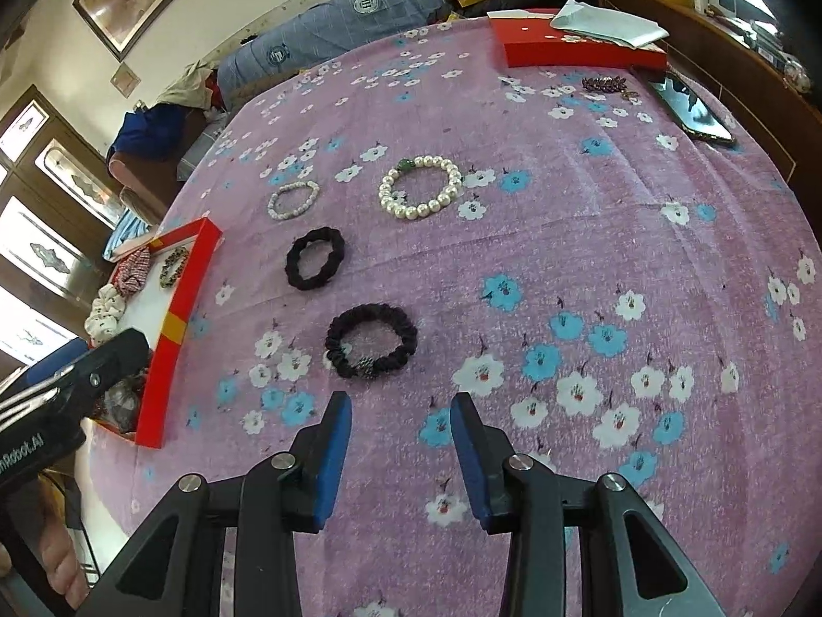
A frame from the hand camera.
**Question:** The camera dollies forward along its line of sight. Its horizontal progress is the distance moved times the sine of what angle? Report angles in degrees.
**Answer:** 32°

